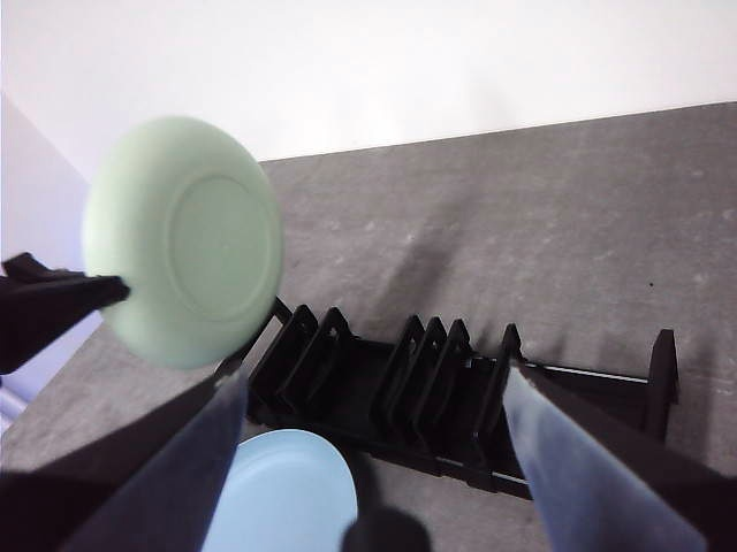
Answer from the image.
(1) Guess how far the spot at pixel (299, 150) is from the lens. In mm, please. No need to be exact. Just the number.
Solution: 1011
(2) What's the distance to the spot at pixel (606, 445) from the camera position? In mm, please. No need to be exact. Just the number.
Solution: 89
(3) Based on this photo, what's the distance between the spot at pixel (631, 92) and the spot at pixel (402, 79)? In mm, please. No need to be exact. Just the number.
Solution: 321
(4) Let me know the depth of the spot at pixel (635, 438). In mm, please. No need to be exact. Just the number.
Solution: 92
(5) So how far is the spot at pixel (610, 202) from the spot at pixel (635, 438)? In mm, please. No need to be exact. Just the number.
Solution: 547
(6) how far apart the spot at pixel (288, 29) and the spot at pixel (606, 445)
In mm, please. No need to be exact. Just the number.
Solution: 850
